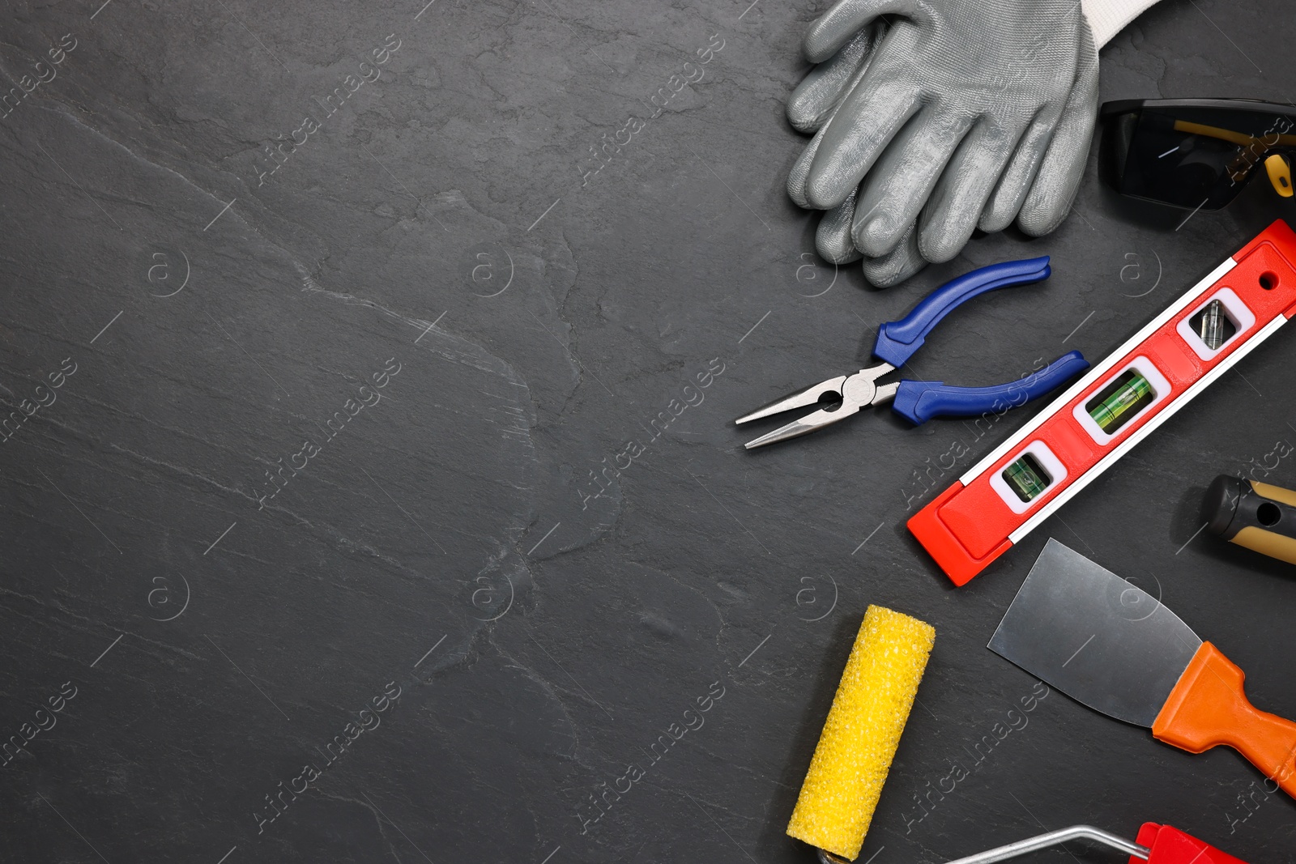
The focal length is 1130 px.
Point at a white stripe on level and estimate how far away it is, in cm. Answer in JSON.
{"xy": [1099, 369], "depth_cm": 51.3}
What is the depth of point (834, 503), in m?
0.533
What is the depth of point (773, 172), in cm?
53.8
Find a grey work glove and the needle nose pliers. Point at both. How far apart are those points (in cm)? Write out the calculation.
Grey work glove: pixel (812, 119), depth ≈ 53.1 cm
Needle nose pliers: pixel (923, 391), depth ≈ 51.9 cm
Difference in the image plane ≈ 13.7 cm
Depth difference = 53.1 - 51.9 = 1.2 cm
Distance = √(difference in the image plane² + depth difference²) = √(13.7² + 1.2²) = 13.8 cm
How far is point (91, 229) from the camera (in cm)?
53.1
